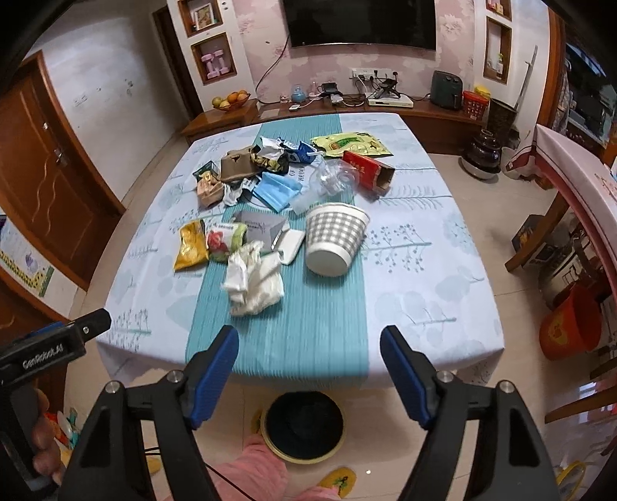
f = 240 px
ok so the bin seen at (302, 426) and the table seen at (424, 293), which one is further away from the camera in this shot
The more distant is the bin.

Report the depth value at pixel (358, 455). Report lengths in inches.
The depth is 25 in.

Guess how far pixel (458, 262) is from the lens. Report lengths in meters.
Depth: 0.28 m.

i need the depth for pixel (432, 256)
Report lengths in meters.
Close to 0.29 m.

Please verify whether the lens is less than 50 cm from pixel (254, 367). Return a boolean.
True

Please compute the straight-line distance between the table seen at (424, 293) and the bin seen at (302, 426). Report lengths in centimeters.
Looks like 71 cm.

